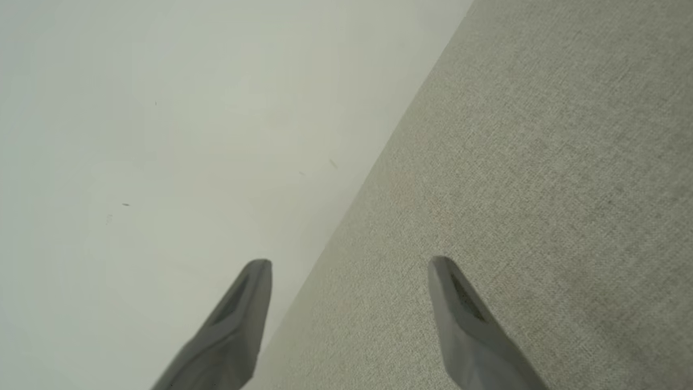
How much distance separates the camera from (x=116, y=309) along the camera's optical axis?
2.231ft

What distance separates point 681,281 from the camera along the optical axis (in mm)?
115

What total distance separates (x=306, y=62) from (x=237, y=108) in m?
0.109

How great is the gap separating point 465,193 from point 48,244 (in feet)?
2.165

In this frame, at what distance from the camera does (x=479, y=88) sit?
0.890 ft

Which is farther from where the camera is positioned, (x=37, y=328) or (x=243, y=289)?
(x=37, y=328)

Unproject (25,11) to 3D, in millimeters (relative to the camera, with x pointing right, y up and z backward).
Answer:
(-363, 206, -482)

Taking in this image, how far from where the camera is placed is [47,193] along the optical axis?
0.579m

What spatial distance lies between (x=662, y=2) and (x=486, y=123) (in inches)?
3.85

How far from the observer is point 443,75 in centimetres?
34.4

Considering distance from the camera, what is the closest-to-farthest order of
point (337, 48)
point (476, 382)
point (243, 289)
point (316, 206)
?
point (476, 382), point (243, 289), point (337, 48), point (316, 206)

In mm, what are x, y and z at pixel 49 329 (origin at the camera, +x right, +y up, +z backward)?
(-539, -241, -691)

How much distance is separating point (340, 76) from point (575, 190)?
409mm

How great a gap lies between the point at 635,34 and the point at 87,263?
73.5cm

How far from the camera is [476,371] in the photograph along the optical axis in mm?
71

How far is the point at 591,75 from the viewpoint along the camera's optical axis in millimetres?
184

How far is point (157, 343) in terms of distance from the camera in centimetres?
72.4

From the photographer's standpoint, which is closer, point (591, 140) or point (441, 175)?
point (591, 140)

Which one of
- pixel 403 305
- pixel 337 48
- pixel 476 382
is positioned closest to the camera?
pixel 476 382

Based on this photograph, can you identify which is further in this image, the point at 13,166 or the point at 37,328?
the point at 37,328

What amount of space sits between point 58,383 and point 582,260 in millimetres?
984

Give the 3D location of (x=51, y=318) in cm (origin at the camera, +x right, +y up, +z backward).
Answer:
(-52.3, -21.8, -68.0)

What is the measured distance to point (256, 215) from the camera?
2.016ft
